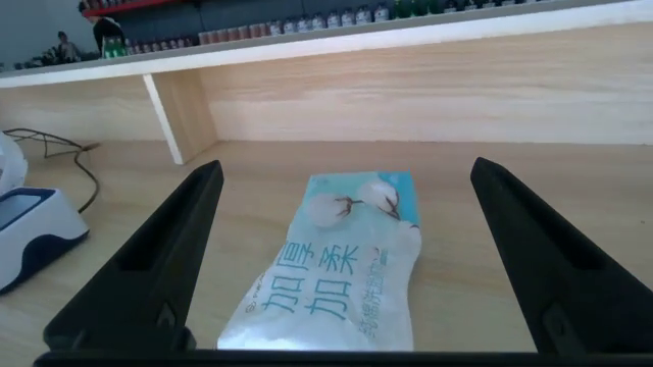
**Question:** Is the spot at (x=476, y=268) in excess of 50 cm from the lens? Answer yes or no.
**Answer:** no

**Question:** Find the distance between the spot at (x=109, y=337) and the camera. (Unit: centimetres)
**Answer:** Looking through the camera, the spot at (x=109, y=337) is about 6.0 cm away.

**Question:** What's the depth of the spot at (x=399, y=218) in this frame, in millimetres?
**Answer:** The spot at (x=399, y=218) lies at roughly 269 mm from the camera.

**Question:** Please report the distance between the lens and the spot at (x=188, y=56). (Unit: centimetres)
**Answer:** The z-distance from the camera to the spot at (x=188, y=56) is 44.2 cm.

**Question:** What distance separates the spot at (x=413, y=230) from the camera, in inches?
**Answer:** In camera coordinates, the spot at (x=413, y=230) has a depth of 10.4 in.

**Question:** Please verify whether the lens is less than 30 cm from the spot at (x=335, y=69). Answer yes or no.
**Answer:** no

